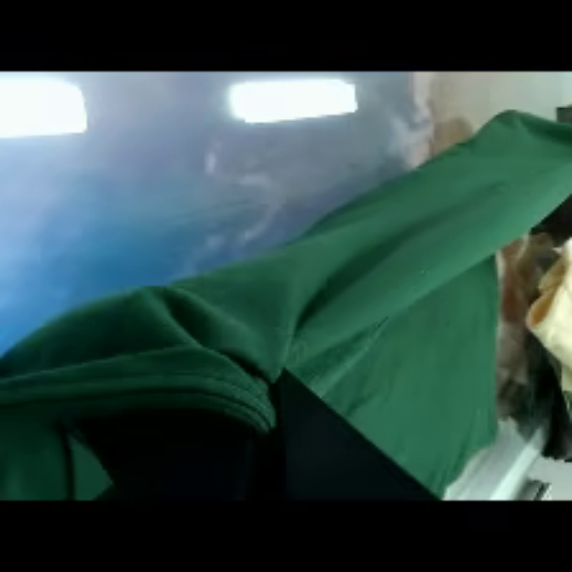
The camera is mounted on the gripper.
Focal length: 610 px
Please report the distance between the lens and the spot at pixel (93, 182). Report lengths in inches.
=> Relative to the camera, the spot at pixel (93, 182) sits at a depth of 11.6 in.
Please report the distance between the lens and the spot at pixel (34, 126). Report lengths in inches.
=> Relative to the camera, the spot at pixel (34, 126) sits at a depth of 10.6 in.
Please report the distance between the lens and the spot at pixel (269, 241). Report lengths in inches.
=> Relative to the camera, the spot at pixel (269, 241) sits at a depth of 15.5 in.
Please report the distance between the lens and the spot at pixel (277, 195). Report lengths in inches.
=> Relative to the camera, the spot at pixel (277, 195) sits at a depth of 15.5 in.
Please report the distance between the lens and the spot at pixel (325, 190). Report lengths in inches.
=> Relative to the camera, the spot at pixel (325, 190) sits at a depth of 17.1 in.
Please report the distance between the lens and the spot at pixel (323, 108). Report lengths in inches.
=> Relative to the camera, the spot at pixel (323, 108) sits at a depth of 16.6 in.
